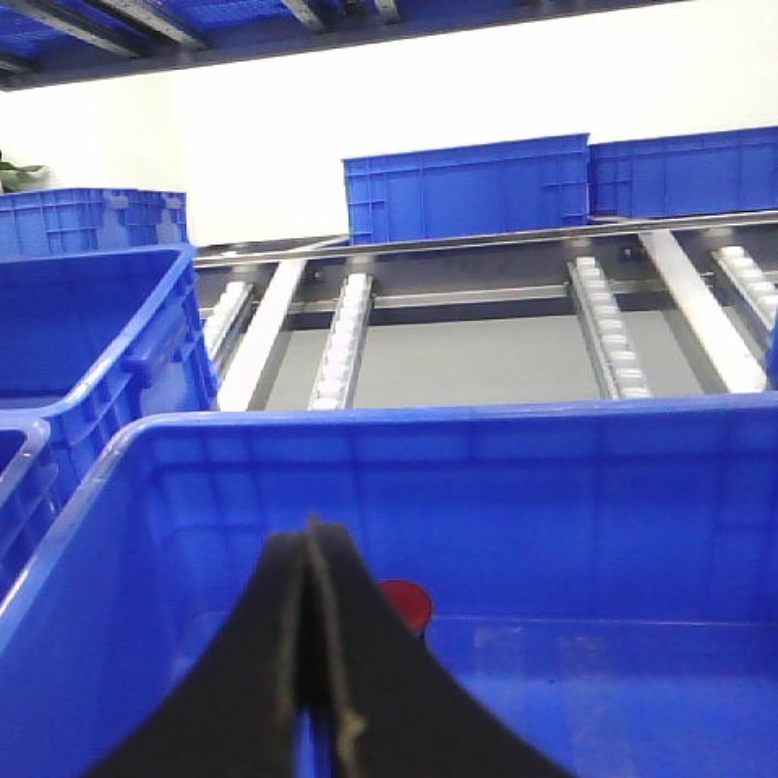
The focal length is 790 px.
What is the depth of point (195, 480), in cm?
49.8
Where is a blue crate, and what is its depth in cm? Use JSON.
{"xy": [46, 222], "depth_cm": 154.8}
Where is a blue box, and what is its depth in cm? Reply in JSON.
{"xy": [521, 185], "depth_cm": 134.6}
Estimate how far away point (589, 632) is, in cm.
49.2
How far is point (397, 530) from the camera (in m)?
0.490
